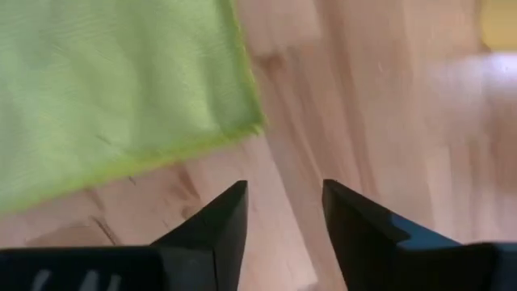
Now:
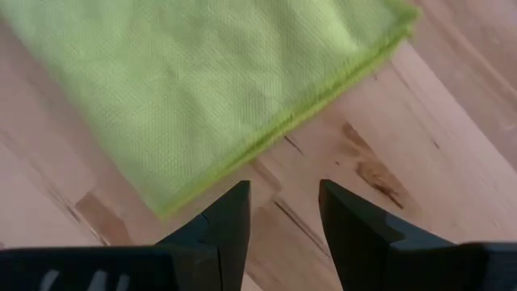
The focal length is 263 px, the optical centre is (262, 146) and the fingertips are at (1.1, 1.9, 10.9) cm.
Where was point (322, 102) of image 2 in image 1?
[166, 156]
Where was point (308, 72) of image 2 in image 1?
[159, 130]
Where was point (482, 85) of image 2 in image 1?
[303, 175]
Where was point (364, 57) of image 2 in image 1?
[215, 136]
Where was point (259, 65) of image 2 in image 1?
[111, 105]
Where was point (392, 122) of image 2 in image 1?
[224, 184]
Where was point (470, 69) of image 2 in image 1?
[299, 159]
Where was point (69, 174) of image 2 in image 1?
out of view
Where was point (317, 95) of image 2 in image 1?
[162, 150]
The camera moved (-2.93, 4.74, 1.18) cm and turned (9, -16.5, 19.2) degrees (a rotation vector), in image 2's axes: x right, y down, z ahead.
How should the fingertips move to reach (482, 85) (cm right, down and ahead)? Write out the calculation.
Match in image 1: (303, 175)
Lens distortion: small
With the camera's turn undone = (303, 175) rotated by (-9, 16.5, -19.2) degrees = (404, 191)
Disparity in y = 191 − 85 = 106 px
Pixels from centre = 191 − 146 = 45 px
Depth = (focal length × move down − pixels from centre × move ahead) ÷ disparity = (263 × 4.74 − 45 × 1.18) ÷ 106 = (1246.62 − 53.1) ÷ 106 = 1193.52 ÷ 106 = 11.3 cm
Right of the camera ≈ 9.6 cm
Down from the camera ≈ -2.7 cm
From the fingertips = (right, down, depth) − fingertips = (9.6, -2.7, 11.3) − (1.1, 1.9, 10.9) = (8.5, -4.6, 0.4) cm
Between the fingers? no
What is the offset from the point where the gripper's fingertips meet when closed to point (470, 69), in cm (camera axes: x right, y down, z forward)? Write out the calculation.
Match in image 1: (299, 159)
Lens distortion: small
With the camera's turn undone = (299, 159) rotated by (-9, 16.5, -19.2) degrees = (392, 176)
Disparity in y = 176 − 69 = 107 px
Pixels from centre = 176 − 146 = 30 px
Depth = (focal length × move down − pixels from centre × move ahead) ÷ disparity = (263 × 4.74 − 30 × 1.18) ÷ 107 = (1246.62 − 35.4) ÷ 107 = 1211.22 ÷ 107 = 11.3 cm
Right of the camera ≈ 9.1 cm
Down from the camera ≈ -3.4 cm
From the fingertips = (right, down, depth) − fingertips = (9.1, -3.4, 11.3) − (1.1, 1.9, 10.9) = (8.0, -5.3, 0.4) cm
Between the fingers? no
